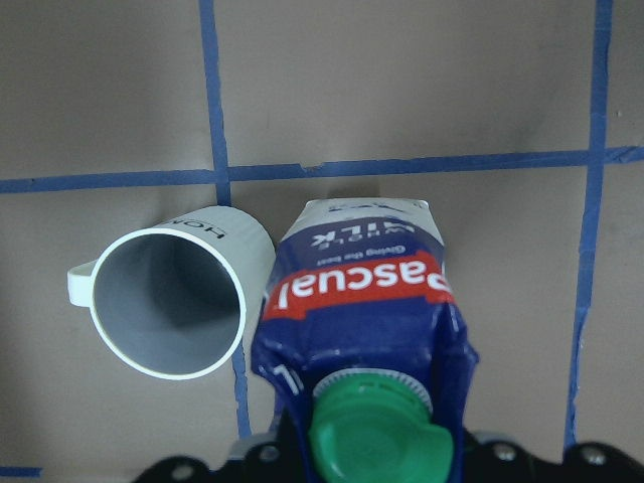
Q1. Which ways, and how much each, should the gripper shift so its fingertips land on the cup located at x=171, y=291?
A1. Left by 117 millimetres, then up by 5 millimetres, then forward by 164 millimetres.

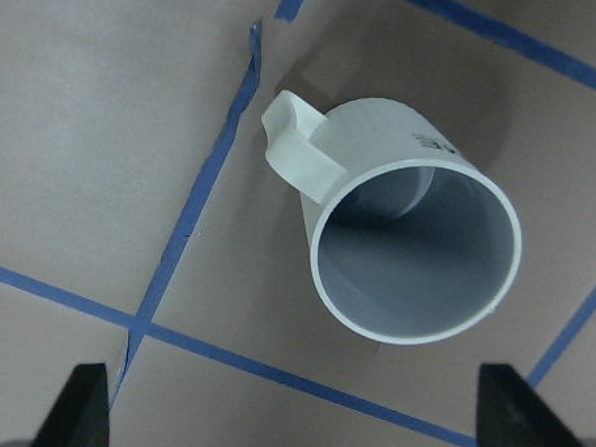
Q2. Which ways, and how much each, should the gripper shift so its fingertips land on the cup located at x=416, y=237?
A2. Right by 77 millimetres, then up by 0 millimetres, then forward by 156 millimetres.

